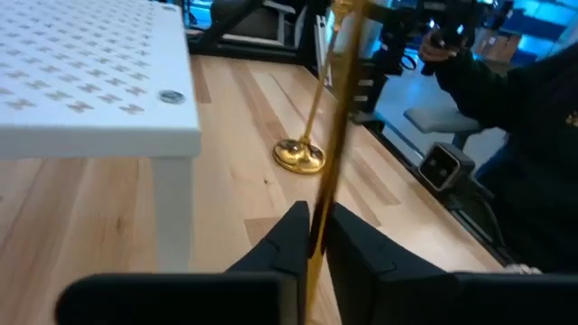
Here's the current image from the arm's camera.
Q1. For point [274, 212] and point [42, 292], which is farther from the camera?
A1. point [274, 212]

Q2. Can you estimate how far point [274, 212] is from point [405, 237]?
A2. around 141 mm

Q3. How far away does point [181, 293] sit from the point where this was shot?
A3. around 35 mm

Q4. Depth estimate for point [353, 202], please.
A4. around 337 mm

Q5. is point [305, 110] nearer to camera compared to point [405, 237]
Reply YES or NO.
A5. NO

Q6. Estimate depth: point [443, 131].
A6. around 740 mm

